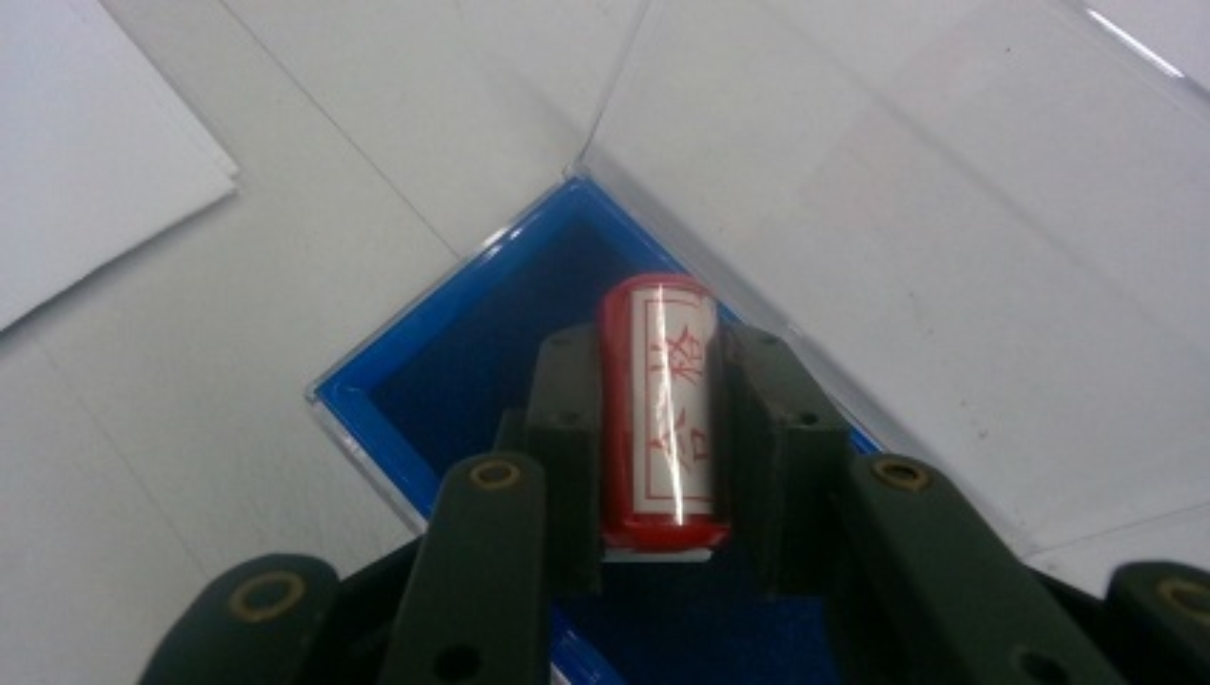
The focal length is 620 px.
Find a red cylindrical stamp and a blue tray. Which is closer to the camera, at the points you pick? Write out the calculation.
Red cylindrical stamp: at (657, 321), depth ≈ 10.1 cm
Blue tray: at (677, 626), depth ≈ 12.8 cm
Compare the depths: 10.1 < 12.8
Answer: red cylindrical stamp
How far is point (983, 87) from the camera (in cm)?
19.4
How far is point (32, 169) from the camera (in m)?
0.16
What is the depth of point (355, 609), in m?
0.06
